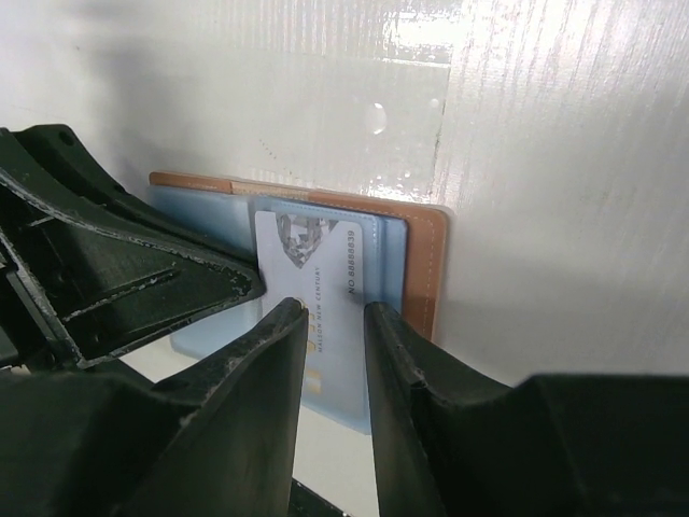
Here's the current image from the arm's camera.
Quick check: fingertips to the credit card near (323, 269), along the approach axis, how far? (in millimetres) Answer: 24 millimetres
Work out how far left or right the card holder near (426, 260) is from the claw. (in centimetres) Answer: right: 3.2 centimetres
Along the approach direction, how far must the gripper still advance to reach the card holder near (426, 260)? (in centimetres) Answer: 1.4 centimetres
